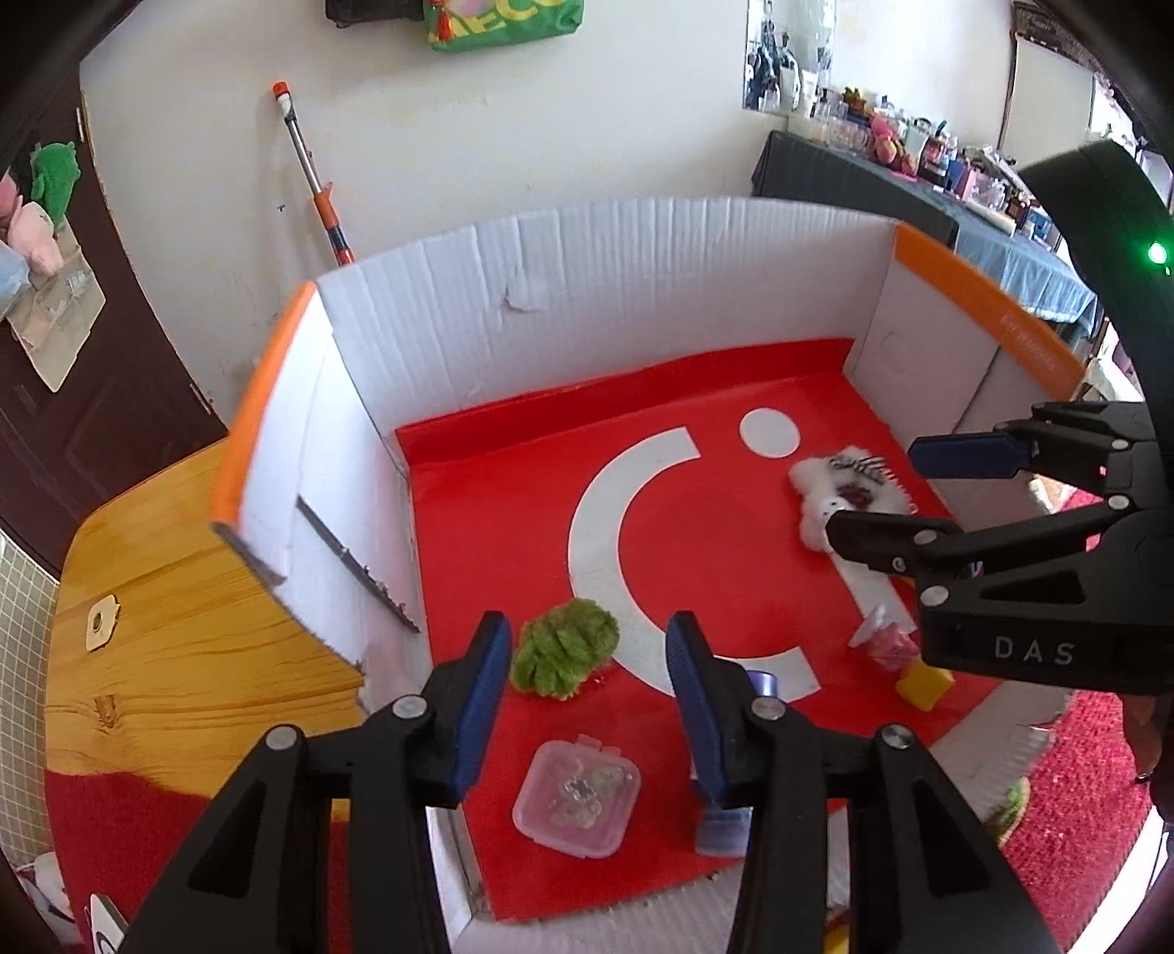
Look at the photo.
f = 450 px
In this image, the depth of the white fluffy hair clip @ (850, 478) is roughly 17.9 cm.
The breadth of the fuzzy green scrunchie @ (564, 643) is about 2.6 cm.
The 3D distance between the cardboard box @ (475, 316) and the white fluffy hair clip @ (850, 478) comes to 17.5 cm.
